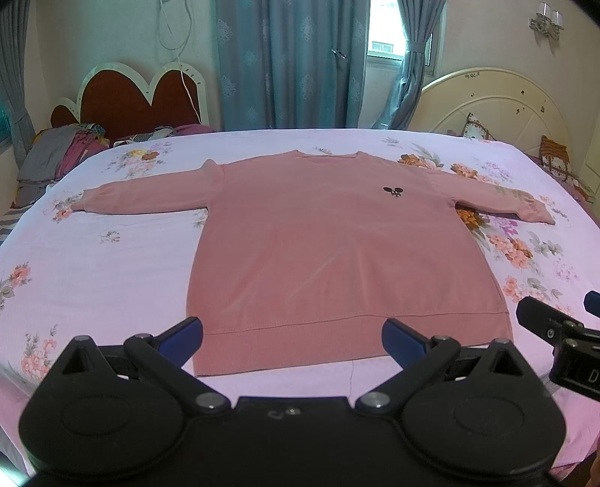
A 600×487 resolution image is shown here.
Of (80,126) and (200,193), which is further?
(80,126)

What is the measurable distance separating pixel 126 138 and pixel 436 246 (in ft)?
6.379

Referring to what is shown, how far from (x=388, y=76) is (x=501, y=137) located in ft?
3.090

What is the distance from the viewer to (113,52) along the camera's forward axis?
4.025 feet

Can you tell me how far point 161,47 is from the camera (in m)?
1.262

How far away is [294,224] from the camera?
18.81 inches

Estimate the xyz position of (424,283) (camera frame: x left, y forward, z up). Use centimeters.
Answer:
(-19.6, 38.2, -4.5)

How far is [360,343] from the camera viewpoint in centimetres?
31.8

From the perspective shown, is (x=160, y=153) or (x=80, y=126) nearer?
(x=160, y=153)

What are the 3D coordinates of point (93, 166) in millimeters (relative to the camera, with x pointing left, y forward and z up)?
(666, 731, 290)

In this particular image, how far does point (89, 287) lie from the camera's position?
1.209 feet

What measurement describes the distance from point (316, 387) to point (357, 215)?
1.050 ft

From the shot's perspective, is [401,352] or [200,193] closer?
[401,352]

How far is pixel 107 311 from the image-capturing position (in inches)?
13.36

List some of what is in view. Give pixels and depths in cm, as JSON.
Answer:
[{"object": "small dark logo", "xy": [392, 191], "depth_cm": 56.3}, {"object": "pink floral sheet", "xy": [93, 270], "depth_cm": 39.7}, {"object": "pink long-sleeved sweater", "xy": [338, 255], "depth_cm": 42.2}, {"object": "red heart-shaped headboard", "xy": [138, 97], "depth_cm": 143.0}, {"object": "cream headboard", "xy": [494, 108], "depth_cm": 133.5}]

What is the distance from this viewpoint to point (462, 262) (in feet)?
1.346

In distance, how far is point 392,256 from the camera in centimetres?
42.1

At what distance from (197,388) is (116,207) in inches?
23.99
